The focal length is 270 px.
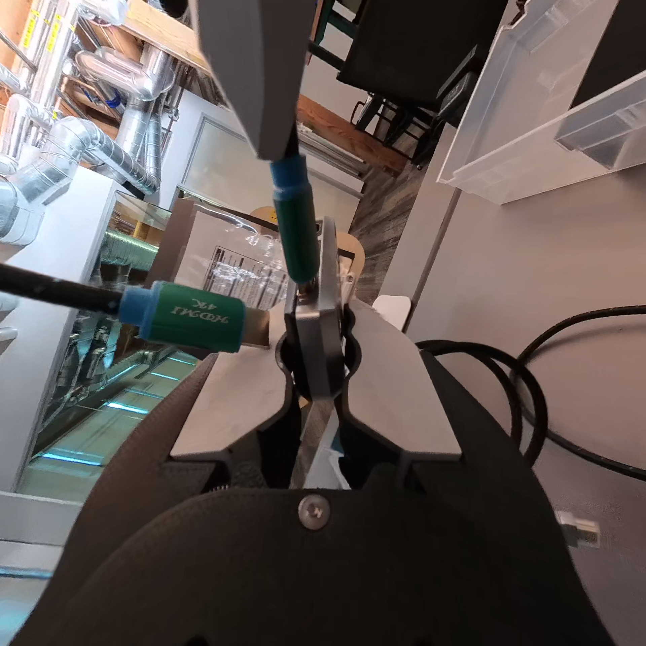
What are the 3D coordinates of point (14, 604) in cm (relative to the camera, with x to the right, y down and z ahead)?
(-234.2, 213.7, 206.1)

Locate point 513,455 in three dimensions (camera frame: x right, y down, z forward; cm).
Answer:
(4.4, 3.1, 6.3)

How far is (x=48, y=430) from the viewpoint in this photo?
11.080 feet

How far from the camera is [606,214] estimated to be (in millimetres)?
259

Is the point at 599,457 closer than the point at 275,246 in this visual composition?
Yes

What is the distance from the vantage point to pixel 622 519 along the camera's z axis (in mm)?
184

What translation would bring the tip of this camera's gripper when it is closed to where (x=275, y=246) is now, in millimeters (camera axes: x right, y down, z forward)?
(-86, -130, 349)

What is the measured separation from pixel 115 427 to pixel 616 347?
18.596ft

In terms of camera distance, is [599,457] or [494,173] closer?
[599,457]

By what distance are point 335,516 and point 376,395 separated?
0.034 metres

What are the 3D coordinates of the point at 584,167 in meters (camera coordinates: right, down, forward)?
(0.260, -0.155, 0.269)

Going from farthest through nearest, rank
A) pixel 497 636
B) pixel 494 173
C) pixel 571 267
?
pixel 494 173 > pixel 571 267 > pixel 497 636

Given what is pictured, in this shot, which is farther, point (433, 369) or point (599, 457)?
point (599, 457)

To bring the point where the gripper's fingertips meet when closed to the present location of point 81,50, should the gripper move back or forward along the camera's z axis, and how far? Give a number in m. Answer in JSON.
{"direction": "forward", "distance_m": 2.390}

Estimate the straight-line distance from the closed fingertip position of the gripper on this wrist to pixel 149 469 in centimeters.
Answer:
10.1

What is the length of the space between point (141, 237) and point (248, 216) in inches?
196.28

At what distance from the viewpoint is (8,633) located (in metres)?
1.910

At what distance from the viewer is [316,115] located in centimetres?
260.3

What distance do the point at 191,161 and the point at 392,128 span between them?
276.0 cm

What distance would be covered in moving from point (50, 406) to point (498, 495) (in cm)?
435.7

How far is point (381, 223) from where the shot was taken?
9.815 ft

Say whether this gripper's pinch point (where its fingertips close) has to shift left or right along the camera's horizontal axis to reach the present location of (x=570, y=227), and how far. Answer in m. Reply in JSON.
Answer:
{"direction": "right", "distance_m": 0.262}

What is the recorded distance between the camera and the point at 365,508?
50 mm

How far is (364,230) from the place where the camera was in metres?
3.520

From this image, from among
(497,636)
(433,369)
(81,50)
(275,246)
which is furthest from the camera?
(81,50)

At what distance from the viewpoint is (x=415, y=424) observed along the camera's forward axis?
0.228 feet

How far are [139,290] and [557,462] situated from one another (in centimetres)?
31.8
